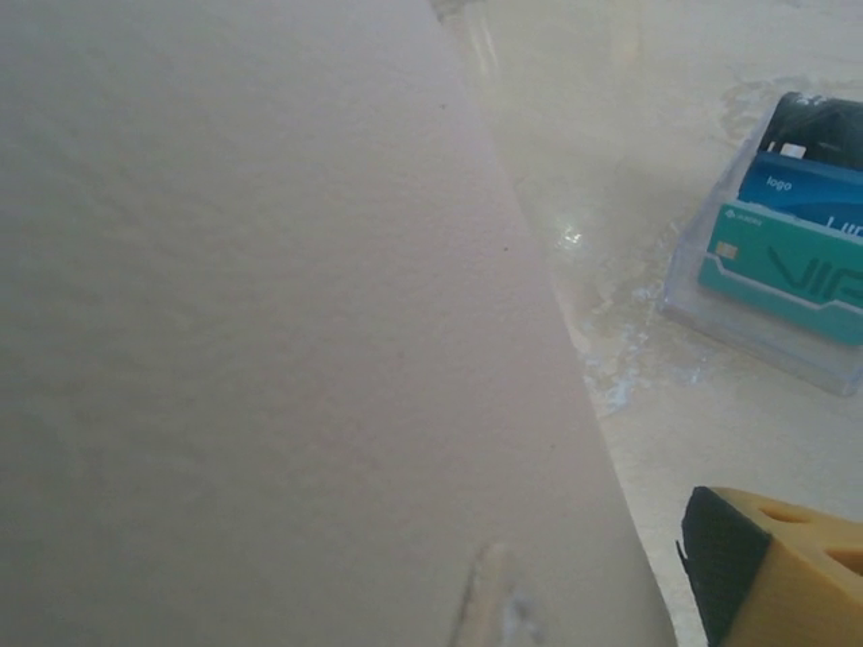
Question: In photo terms, if a rope tied to the teal card at (x=782, y=276) is pulled leftwards, does the teal card at (x=782, y=276) move away from the centre or toward the centre? Answer in JSON.
Answer: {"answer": "toward the centre"}

Question: Would you be wrong to say the blue card at (x=809, y=189) is in neither the centre nor the right of the picture? Answer in JSON.
Answer: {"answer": "yes"}

